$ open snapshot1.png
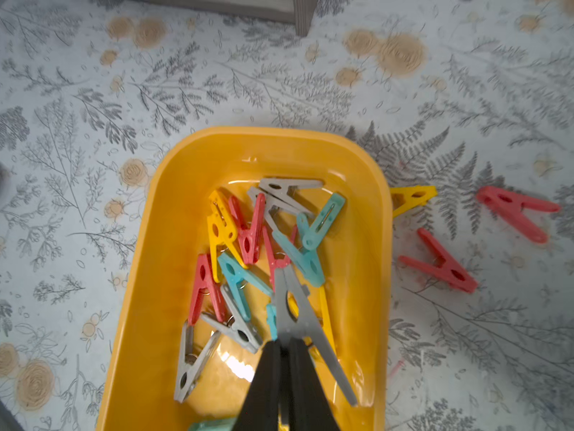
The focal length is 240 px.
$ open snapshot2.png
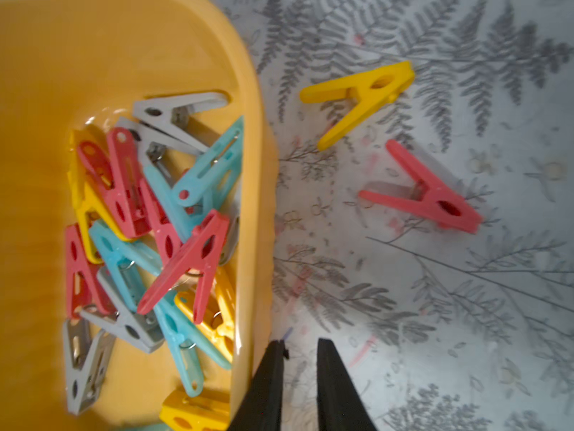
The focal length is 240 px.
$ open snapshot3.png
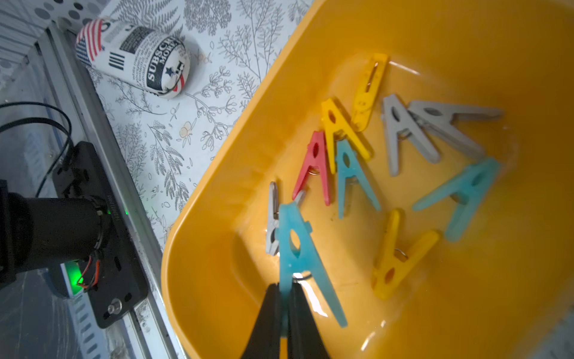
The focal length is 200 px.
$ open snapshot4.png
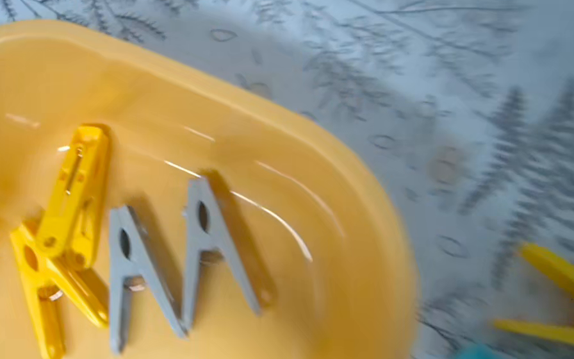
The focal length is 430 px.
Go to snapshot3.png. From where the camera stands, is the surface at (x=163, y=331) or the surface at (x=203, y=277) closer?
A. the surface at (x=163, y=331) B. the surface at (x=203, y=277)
B
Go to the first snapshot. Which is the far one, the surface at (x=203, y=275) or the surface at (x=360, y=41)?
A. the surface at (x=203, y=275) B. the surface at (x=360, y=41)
B
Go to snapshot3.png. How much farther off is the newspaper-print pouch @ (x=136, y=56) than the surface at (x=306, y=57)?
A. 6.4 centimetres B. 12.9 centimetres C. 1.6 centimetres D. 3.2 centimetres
A
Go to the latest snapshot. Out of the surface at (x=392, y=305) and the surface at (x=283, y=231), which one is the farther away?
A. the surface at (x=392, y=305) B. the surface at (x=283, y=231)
B
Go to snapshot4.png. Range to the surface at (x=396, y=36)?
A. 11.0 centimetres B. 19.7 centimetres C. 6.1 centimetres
B
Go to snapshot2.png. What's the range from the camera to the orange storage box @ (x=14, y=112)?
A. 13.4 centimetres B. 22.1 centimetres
A
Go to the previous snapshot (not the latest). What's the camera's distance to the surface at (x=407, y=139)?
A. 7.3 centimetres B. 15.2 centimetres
B
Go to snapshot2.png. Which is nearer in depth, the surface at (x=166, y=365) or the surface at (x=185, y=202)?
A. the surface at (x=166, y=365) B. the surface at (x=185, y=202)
B
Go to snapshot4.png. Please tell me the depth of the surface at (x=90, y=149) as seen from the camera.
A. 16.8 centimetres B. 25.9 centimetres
A
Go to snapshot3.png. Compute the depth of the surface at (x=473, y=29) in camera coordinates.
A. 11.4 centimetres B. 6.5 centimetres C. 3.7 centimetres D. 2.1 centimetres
A
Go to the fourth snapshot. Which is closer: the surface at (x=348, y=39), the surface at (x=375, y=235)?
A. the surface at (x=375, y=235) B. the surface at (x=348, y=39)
A
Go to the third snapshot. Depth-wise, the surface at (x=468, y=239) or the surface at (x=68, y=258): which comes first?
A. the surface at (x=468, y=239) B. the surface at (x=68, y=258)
A
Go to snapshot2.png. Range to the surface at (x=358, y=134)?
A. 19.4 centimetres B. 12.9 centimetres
B
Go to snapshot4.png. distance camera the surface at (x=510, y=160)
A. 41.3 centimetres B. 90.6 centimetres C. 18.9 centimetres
C
